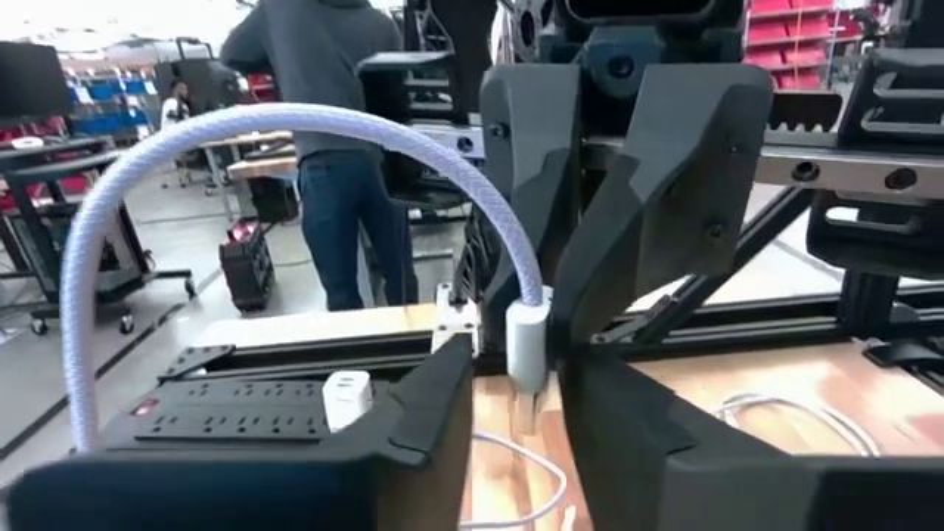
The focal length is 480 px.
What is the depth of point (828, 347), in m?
0.48
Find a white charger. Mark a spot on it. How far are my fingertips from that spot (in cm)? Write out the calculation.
Where the fingertips would meet: at (519, 352), depth ≈ 11.0 cm
White charger: at (345, 391), depth ≈ 37.6 cm
Forward = object depth − fingertip depth = 37.6 − 11.0 = 26.6 cm
Right of the fingertips ≈ -11.2 cm
Down from the fingertips ≈ 7.8 cm
Distance = √(forward² + right² + down²) = √(26.6² + (-11.2)² + 7.8²) = 29.9 cm
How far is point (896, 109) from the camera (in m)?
0.13
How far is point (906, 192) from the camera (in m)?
0.12
